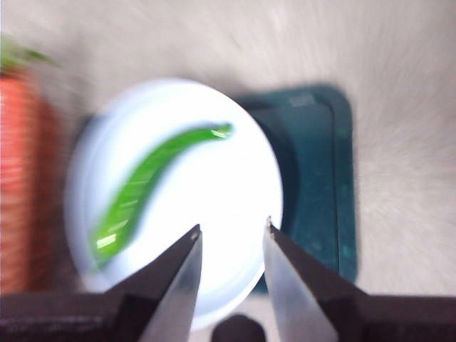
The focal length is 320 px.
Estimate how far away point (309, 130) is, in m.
0.24
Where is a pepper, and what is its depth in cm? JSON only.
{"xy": [149, 178], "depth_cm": 27.6}
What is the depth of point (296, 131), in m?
0.25
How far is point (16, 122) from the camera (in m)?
0.29
